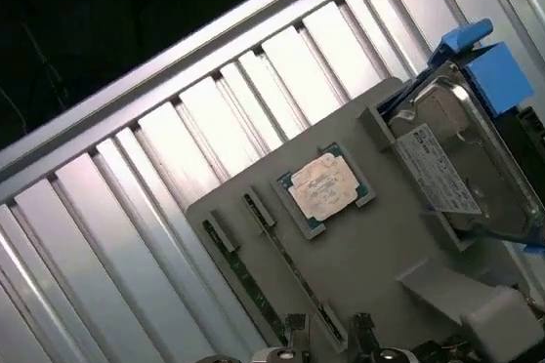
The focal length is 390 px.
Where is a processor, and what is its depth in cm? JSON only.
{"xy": [323, 185], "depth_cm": 29.7}
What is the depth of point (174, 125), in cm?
31.4
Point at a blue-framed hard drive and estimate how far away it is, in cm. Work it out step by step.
Position in the image: (475, 155)
Edge pixels: (430, 58), (527, 243)
Size in pixels = √((527 - 430)² + (243 - 58)²) = 209 px
True size ≈ 10.5 cm
Distance from the camera = focal length · true size / size in pixels = 390 · 10.5 / 209 = 19.6 cm
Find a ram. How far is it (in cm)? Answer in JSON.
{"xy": [293, 267], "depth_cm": 30.8}
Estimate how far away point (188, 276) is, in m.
0.315
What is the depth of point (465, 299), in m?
0.202
